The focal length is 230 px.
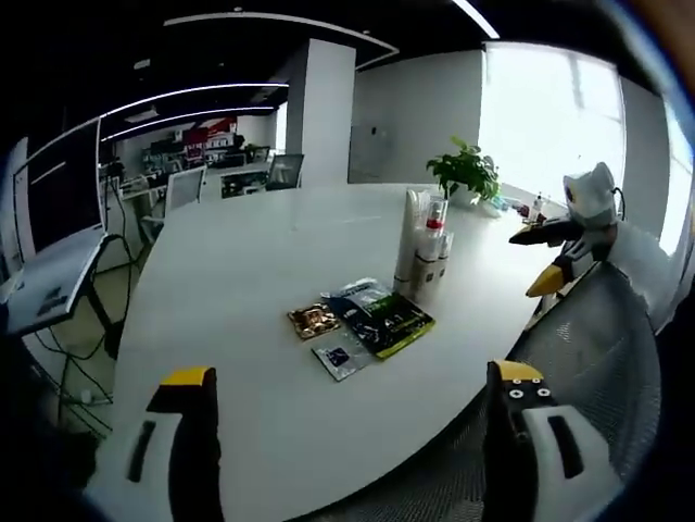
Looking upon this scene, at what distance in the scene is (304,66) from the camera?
2.163 meters

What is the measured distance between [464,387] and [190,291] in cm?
46.9

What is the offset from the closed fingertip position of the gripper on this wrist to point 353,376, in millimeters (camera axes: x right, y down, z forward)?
(5, 85, 121)

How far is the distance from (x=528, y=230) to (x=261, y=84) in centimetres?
548.6

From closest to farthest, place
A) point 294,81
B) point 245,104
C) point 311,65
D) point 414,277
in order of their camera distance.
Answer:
point 414,277, point 311,65, point 294,81, point 245,104

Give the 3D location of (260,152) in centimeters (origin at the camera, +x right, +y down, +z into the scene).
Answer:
(-157.4, -186.5, 340.9)

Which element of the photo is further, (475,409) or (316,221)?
(316,221)

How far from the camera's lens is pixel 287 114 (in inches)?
109.98

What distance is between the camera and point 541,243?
0.870ft

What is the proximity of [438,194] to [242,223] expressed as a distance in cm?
115.5

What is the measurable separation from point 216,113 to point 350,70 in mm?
3846

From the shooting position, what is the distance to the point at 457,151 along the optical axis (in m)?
2.310

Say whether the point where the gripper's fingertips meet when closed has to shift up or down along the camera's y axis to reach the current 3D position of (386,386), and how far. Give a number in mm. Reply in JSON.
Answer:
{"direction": "down", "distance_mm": 93}

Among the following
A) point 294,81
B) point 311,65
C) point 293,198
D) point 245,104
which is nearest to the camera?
point 293,198

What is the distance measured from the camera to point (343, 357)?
26.9cm

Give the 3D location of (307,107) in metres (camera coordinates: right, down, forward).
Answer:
(-0.558, -1.965, 2.412)

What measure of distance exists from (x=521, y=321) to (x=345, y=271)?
35.9cm

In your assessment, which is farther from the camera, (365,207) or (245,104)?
(245,104)

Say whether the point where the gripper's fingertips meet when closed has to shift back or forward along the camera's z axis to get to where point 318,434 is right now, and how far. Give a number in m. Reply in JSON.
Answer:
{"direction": "forward", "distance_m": 0.054}

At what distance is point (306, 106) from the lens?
7.877 feet

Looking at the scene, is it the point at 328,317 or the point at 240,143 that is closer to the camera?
the point at 328,317

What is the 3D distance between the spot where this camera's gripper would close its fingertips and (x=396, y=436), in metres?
0.144

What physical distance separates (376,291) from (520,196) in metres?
2.401

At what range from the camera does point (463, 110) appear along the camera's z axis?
2.063m

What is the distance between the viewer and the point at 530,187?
5.768 feet

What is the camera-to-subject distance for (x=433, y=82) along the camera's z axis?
219.8 cm

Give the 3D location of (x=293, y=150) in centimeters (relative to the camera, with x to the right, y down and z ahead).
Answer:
(-80.3, -153.4, 285.2)
